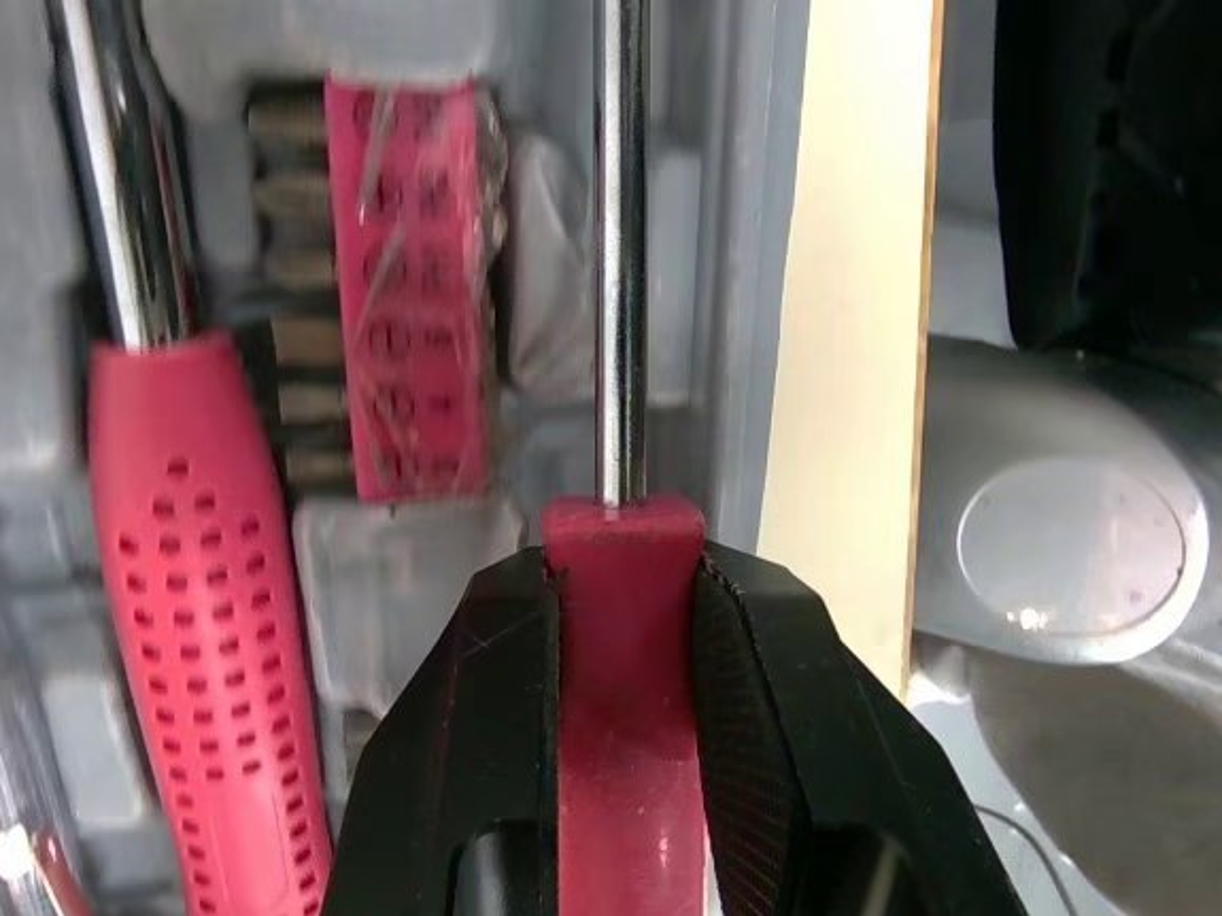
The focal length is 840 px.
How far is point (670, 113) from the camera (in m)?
0.100
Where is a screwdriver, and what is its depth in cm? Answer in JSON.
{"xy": [194, 540], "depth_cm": 9.8}
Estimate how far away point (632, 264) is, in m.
0.091
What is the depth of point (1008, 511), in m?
0.237
